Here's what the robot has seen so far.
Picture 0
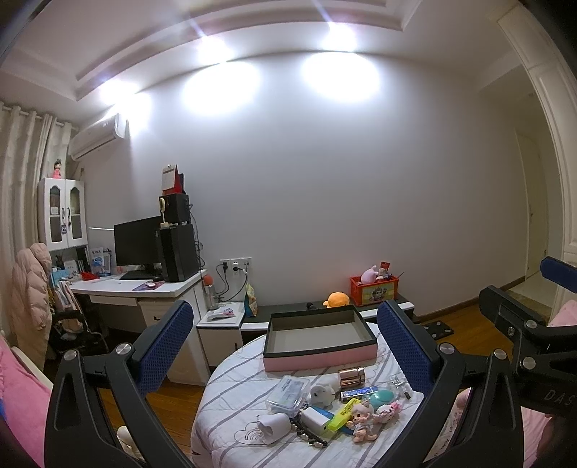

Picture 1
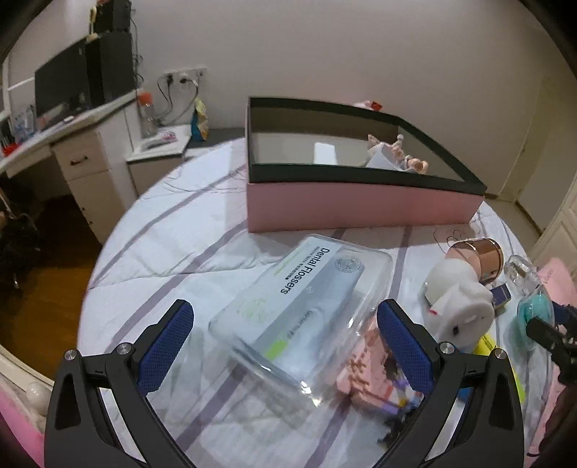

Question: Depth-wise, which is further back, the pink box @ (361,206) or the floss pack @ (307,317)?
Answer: The pink box.

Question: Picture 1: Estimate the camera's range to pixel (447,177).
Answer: ~0.24 m.

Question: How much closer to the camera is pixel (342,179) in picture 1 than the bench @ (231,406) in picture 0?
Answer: 0.19 m.

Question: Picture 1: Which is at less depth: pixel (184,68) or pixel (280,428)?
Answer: Pixel (280,428).

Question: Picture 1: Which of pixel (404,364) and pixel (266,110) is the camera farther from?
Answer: Pixel (266,110).

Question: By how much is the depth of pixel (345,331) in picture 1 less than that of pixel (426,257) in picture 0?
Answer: 1.51 m.

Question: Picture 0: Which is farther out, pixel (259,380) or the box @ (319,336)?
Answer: The box @ (319,336).

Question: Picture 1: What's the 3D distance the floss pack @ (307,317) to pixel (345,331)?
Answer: ~0.02 m.

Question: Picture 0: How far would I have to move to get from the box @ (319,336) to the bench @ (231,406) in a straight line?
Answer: ~0.34 m.

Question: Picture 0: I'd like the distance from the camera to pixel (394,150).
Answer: ~1.54 m.

